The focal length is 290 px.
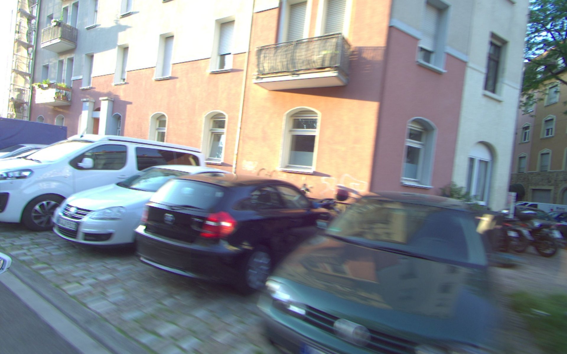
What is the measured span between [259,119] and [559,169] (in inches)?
1273

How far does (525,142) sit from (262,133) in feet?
121

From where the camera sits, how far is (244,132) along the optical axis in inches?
414

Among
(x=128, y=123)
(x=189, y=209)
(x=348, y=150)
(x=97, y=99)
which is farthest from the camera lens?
(x=97, y=99)

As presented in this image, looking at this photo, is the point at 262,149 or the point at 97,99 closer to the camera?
the point at 262,149

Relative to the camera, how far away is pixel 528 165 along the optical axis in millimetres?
32327

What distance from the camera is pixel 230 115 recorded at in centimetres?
1113

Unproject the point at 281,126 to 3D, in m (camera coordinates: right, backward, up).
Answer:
(-0.09, -9.67, 1.87)

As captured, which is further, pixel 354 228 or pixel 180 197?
pixel 180 197

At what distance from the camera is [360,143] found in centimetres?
827

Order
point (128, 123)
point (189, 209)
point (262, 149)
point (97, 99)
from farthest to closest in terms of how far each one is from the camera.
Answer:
1. point (97, 99)
2. point (128, 123)
3. point (262, 149)
4. point (189, 209)

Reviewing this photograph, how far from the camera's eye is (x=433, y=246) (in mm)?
2626

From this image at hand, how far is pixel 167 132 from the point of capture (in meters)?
13.1

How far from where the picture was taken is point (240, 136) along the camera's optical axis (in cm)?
1078

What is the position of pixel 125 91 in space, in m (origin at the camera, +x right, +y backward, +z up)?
(-8.24, -15.05, 4.67)

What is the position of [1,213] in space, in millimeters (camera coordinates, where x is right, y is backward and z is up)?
(-4847, -4983, -475)

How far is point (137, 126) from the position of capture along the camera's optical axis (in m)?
14.4

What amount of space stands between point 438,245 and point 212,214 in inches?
89.6

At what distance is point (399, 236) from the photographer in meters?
2.82

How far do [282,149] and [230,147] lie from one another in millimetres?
2422

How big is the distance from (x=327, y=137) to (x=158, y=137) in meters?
9.35

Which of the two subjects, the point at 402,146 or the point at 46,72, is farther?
the point at 46,72

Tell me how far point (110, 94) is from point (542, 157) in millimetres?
39157
